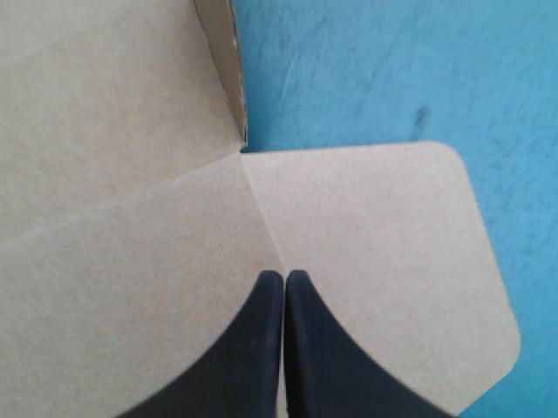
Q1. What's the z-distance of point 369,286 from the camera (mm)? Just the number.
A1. 226

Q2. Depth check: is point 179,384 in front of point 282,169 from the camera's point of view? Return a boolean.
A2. true

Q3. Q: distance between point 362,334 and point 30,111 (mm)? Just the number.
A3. 213

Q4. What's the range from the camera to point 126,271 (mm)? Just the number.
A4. 232

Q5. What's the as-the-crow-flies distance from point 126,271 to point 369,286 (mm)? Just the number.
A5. 129

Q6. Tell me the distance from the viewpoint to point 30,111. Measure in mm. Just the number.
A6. 234

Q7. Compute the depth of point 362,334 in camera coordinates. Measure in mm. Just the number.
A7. 227

